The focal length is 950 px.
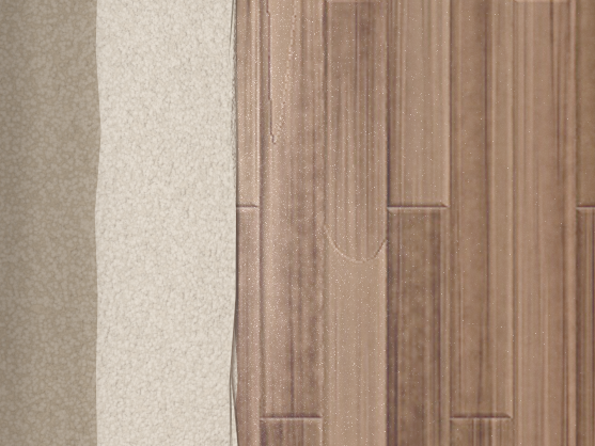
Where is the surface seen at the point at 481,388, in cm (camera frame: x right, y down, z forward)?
(25, 23, 130)

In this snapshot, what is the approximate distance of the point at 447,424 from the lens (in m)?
1.29

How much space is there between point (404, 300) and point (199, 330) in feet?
0.92

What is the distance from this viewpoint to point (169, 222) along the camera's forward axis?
1271 mm

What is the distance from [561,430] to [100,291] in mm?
653

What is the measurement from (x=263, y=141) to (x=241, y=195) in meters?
0.08

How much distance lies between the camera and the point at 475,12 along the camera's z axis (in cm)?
133

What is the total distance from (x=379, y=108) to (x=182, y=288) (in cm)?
36

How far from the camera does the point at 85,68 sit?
1.28 meters

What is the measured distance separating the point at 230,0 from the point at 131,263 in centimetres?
38

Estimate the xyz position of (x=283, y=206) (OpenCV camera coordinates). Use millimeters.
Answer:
(-19, -22, 1294)

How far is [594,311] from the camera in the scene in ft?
4.33

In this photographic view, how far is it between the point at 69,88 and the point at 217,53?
204 millimetres

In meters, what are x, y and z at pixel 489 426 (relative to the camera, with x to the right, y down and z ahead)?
(0.26, 0.28, 1.30)

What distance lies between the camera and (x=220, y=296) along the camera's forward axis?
1.27 meters

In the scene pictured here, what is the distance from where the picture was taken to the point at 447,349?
1299mm

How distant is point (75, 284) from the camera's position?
126 cm

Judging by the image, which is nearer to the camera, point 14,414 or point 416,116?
point 14,414

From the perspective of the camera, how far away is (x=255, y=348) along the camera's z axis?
1278 mm
